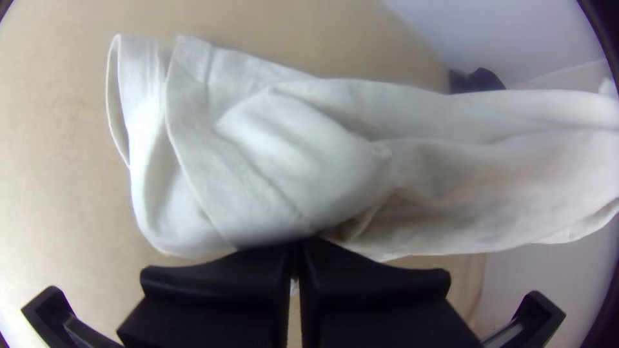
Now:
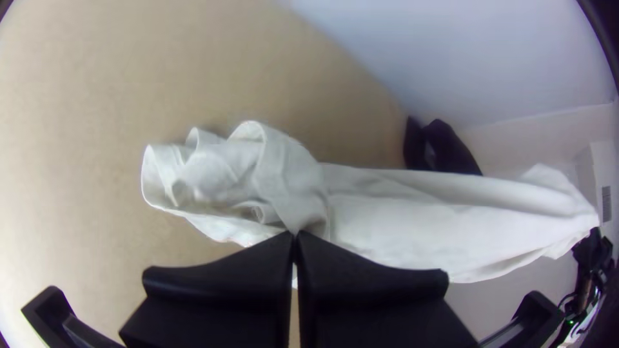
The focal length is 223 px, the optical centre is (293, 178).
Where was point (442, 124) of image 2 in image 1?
[488, 72]
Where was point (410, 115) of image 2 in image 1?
[451, 68]
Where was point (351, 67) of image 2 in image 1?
[380, 8]
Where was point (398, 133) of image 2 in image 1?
[444, 83]
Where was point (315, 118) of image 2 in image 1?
[351, 45]
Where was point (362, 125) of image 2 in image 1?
[406, 64]
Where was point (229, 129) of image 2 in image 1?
[236, 43]
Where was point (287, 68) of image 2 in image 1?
out of view
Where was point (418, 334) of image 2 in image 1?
on the gripper
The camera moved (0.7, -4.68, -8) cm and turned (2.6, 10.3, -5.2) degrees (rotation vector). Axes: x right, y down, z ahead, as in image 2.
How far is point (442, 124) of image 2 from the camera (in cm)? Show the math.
Match in image 1: (488, 72)
Lens distortion: too large to triangulate
Estimated depth ≈ 47.9 cm
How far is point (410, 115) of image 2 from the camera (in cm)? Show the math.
Match in image 1: (451, 68)
Lens distortion: too large to triangulate
Estimated depth ≈ 59.7 cm
